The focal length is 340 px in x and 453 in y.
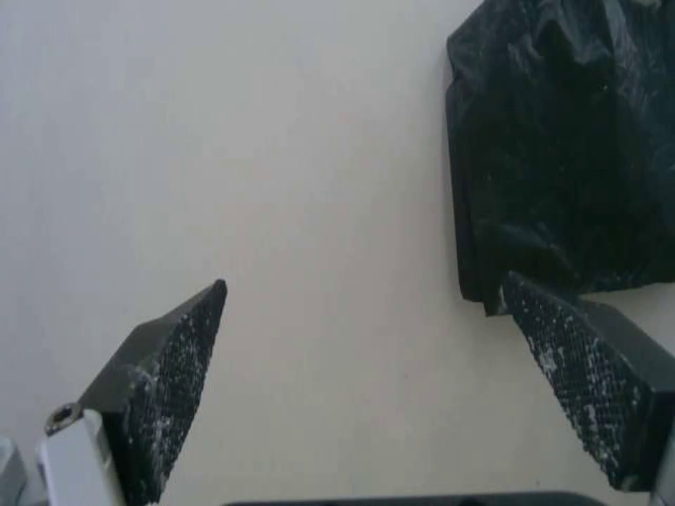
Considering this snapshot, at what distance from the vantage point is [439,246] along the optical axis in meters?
0.490

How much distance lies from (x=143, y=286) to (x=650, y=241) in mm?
719

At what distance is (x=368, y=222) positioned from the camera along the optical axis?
490 mm

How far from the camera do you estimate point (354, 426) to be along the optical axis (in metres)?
0.542

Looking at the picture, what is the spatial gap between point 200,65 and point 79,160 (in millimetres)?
219

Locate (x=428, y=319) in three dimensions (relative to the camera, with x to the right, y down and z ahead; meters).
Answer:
(0.135, 0.069, 0.506)

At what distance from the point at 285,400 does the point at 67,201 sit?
0.408 m

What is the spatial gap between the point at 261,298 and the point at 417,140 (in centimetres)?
28.3

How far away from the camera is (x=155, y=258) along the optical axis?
0.522 metres

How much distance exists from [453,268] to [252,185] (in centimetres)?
30.4

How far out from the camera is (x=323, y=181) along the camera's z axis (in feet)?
1.594

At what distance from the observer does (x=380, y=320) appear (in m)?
0.512

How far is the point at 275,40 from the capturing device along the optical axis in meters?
0.461

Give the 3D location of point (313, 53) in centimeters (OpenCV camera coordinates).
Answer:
(-3.1, -20.5, 46.0)

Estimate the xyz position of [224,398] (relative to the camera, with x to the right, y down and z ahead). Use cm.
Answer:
(-18.0, 17.1, 55.0)

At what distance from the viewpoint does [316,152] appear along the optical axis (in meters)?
0.481

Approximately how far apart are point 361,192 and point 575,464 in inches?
17.92

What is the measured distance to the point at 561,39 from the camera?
40.0 cm
